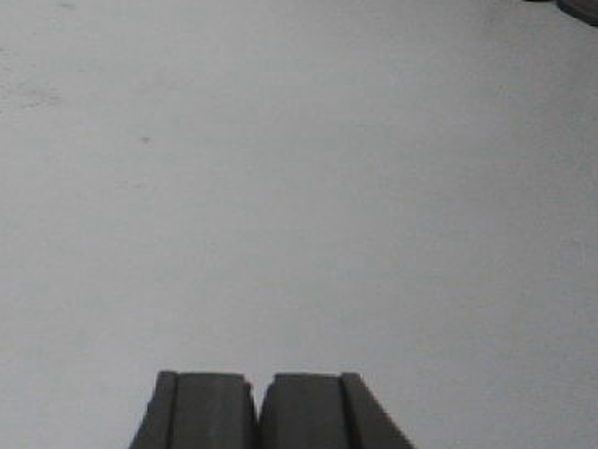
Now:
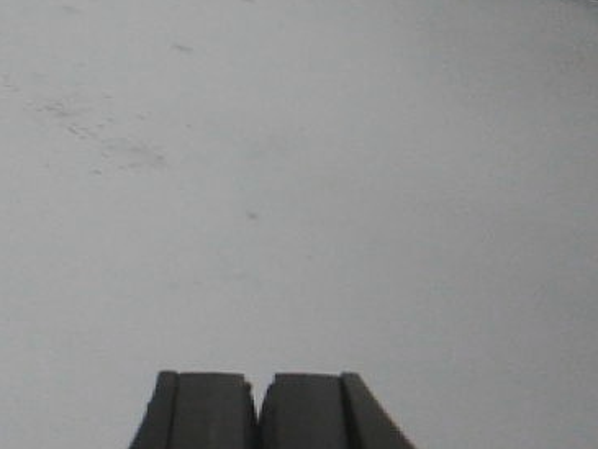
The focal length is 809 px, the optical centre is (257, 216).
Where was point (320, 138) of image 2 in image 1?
[201, 76]
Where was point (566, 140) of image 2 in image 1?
[414, 67]
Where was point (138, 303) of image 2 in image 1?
[49, 214]
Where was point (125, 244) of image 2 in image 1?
[32, 169]
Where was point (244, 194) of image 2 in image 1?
[136, 124]
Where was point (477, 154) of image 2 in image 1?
[339, 82]
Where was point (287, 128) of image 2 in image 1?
[171, 69]
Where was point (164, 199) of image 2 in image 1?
[64, 131]
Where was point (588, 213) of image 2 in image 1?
[434, 123]
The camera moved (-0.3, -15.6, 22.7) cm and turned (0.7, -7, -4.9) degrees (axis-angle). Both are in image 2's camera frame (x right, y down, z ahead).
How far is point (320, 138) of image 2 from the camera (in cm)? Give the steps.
Same point in image 1: (201, 76)
Lens distortion: small
With the camera's turn undone = (201, 76) rotated by (-0.7, 7, 4.9) degrees = (312, 86)
Disparity in y = 86 − 138 = -52 px
Pixels from centre = 86 − 216 = -130 px
Depth = (focal length × move down − pixels from centre × move ahead) ÷ disparity = (809 × (-15.6) − (-130) × 22.7) ÷ (-52) = (-12620.4 − (-2951)) ÷ (-52) = -9669.4 ÷ (-52) = 185.9 cm
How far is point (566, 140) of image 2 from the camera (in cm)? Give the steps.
Same point in image 1: (414, 67)
Lens distortion: small
With the camera's turn undone = (414, 67) rotated by (-0.7, 7, 4.9) degrees = (531, 91)
Disparity in y = 91 − 140 = -49 px
Pixels from centre = 91 − 216 = -125 px
Depth = (focal length × move down − pixels from centre × move ahead) ÷ disparity = (809 × (-15.6) − (-125) × 22.7) ÷ (-49) = (-12620.4 − (-2837.5)) ÷ (-49) = -9782.9 ÷ (-49) = 199.7 cm
